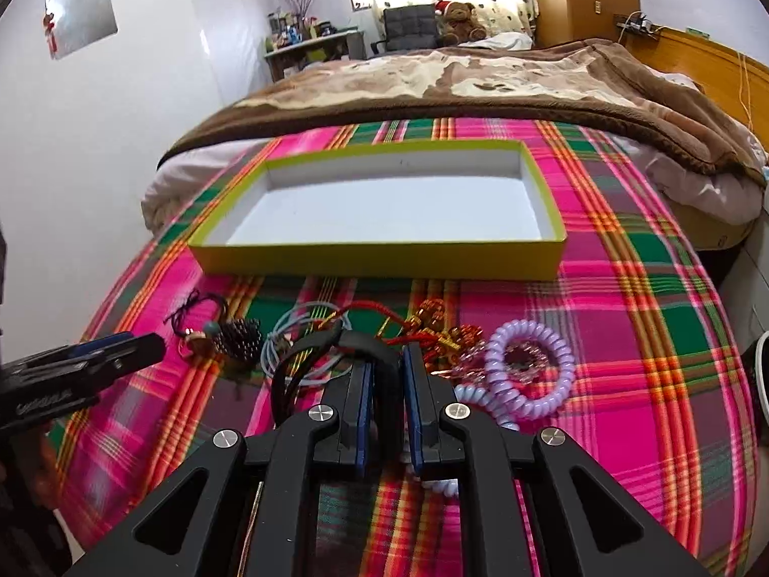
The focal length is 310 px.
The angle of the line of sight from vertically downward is 42°.
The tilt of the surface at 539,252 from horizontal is 89°.
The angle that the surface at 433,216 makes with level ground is 1°.
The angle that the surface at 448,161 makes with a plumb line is 20°.
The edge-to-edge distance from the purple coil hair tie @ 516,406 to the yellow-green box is 39 millimeters.
